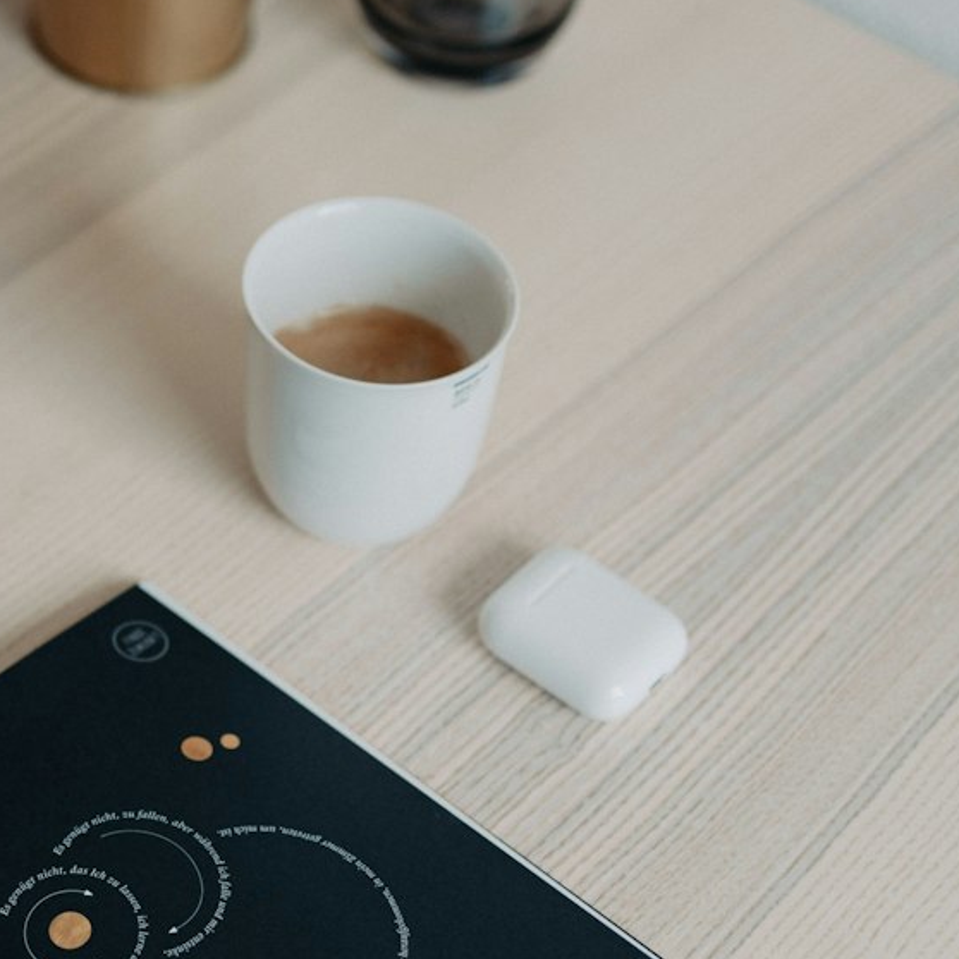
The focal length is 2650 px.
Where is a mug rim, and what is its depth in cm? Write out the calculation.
Position in the image: (385, 207)
Opposite edges: (241, 268), (518, 305)
Size in the image = √((518 - 241)² + (305 - 268)²) = 279 px
True size ≈ 8.0 cm
Distance from the camera = focal length · true size / size in the image = 2650 · 8.0 / 279 = 76.0 cm
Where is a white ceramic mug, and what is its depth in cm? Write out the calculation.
Position in the image: (349, 418)
Opposite edges: (348, 545), (390, 200)
Size in the image = √((390 - 348)² + (545 - 200)²) = 348 px
True size ≈ 10.1 cm
Distance from the camera = focal length · true size / size in the image = 2650 · 10.1 / 348 = 76.9 cm
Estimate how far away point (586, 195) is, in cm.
89.3
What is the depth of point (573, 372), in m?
0.838
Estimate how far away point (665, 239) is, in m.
0.880
